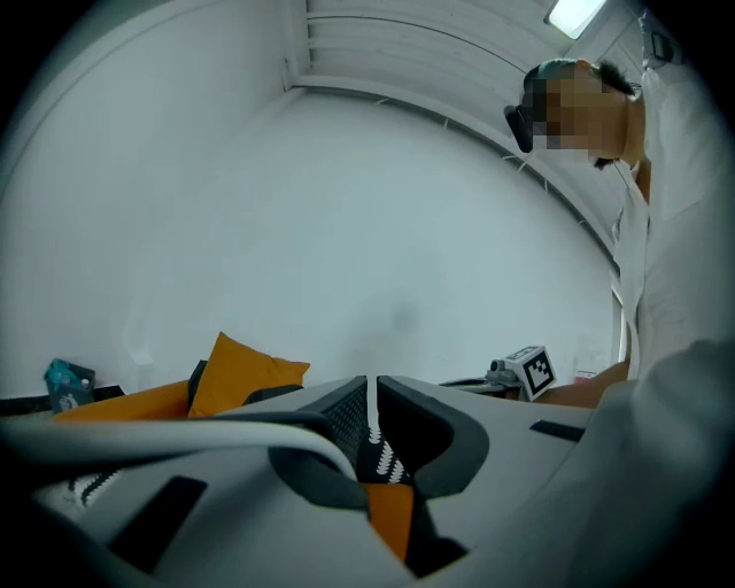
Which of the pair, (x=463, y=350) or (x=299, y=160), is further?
(x=299, y=160)

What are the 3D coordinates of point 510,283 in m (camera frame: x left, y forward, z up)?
(-0.828, 0.844, 0.056)

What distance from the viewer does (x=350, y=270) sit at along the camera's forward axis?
29.34 inches

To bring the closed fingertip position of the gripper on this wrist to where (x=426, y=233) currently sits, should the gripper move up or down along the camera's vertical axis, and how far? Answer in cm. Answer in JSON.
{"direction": "up", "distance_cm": 35.2}

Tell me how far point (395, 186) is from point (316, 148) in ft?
1.815

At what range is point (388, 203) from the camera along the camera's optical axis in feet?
2.729

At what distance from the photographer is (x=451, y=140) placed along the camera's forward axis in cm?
101.5

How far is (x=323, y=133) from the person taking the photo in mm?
888

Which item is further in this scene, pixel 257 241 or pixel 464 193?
pixel 464 193

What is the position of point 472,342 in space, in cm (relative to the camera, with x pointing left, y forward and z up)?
(-50.5, 74.9, -24.3)

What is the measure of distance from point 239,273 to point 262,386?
19.57 inches

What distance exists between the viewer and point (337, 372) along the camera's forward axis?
658 mm

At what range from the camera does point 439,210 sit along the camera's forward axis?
0.862 metres

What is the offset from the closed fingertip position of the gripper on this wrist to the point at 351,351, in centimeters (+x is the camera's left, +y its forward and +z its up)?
(7.5, 57.3, -18.9)

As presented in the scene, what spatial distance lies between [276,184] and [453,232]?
0.986 meters

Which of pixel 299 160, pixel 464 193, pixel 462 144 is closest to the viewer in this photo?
pixel 299 160

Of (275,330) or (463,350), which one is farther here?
(463,350)

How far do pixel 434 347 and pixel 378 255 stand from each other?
485mm

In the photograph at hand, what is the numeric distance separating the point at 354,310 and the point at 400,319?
20.0 cm

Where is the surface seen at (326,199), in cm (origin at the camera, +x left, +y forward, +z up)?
(20.9, 79.6, 47.1)

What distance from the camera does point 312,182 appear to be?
80.6 cm

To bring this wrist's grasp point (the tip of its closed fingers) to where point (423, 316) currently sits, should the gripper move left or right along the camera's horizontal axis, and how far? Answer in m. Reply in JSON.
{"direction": "right", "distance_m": 0.235}

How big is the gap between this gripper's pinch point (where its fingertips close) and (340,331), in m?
0.606

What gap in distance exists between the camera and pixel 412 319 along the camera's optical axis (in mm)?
737

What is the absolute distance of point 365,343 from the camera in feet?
2.281

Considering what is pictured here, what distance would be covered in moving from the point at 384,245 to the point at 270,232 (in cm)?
54.1

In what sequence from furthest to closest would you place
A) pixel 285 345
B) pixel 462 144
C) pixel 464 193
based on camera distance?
pixel 462 144
pixel 464 193
pixel 285 345
